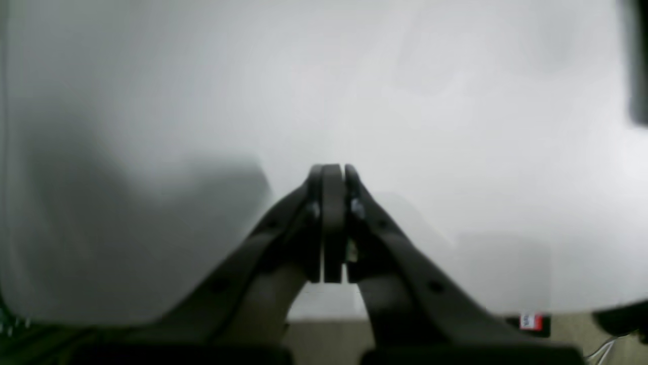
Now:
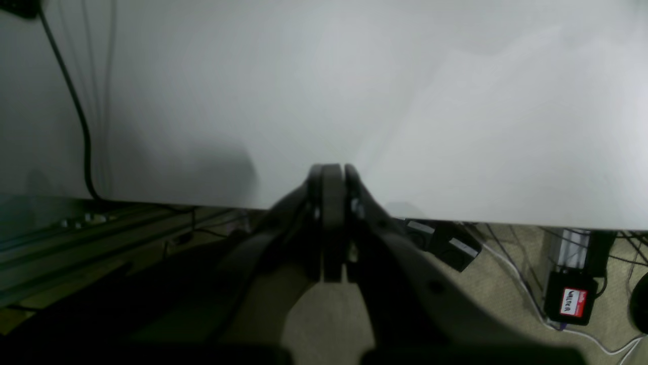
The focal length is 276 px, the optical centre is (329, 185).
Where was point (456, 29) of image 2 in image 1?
[321, 139]
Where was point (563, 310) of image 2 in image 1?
[523, 325]
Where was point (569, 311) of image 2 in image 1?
[529, 325]
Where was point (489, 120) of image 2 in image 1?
hidden
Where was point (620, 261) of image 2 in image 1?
hidden
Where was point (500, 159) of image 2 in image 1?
hidden
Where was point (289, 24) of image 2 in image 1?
[168, 143]
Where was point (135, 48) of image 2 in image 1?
[19, 170]
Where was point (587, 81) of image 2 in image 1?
[440, 177]
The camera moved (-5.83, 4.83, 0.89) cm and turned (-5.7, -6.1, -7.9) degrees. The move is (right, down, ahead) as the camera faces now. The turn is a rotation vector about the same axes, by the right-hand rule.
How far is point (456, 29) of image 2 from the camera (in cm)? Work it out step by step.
Match in image 1: (321, 139)
Lens distortion: small
Without the rotation = (321, 139) rotated by (5.7, 6.1, 7.9) degrees = (359, 111)
Parallax in x = 359 − 456 = -97 px
Pixels from centre = 359 − 329 = 30 px
Depth = (focal length × move right − pixels from centre × move ahead) / parallax = (276 × (-5.83) − 30 × 0.89) / (-97) = (-1609.08 − 26.7) / (-97) = -1635.78 / (-97) = 16.9 cm
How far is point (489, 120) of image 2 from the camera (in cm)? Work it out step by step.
Match in image 1: hidden, so can't triangulate
Depth ≈ 17.3 cm
